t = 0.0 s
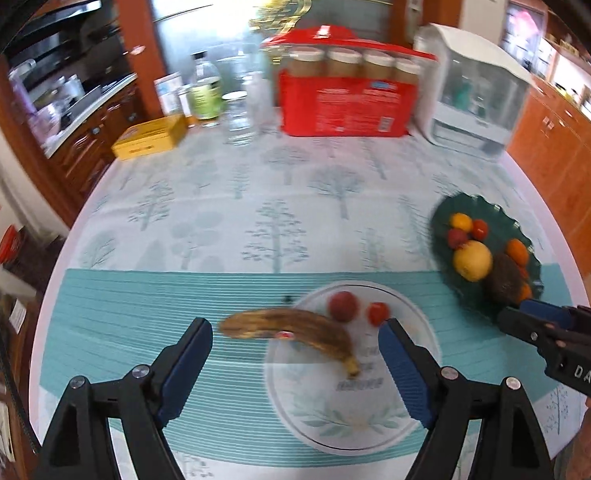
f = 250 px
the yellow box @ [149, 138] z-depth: 0.465 m
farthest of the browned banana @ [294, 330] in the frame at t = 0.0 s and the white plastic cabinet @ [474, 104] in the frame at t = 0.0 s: the white plastic cabinet
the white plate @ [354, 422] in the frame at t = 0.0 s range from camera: 0.198 m
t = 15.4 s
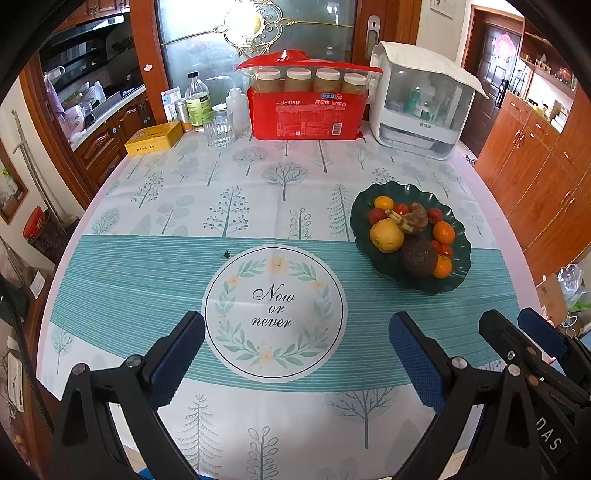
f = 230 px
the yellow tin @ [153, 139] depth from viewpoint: 0.515 m
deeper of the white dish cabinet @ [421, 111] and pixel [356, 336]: the white dish cabinet @ [421, 111]
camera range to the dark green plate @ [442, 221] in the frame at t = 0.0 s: 0.327 m
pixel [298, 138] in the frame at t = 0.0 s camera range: 0.490 m
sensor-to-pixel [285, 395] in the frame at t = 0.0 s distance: 0.219 m
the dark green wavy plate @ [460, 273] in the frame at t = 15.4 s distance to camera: 0.304 m
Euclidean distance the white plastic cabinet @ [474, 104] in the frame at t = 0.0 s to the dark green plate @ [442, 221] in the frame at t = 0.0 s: 0.335 m
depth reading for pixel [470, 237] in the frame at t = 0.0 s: 0.315 m
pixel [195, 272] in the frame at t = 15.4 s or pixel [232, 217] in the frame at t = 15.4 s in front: pixel [195, 272] in the frame at t = 15.4 s
